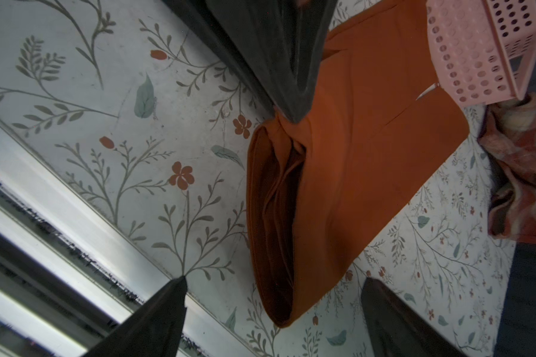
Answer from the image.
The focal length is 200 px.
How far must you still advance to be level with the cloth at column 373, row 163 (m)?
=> It's 0.173 meters.
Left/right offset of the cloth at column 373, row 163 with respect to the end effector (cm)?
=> That's 11.7 centimeters to the right.
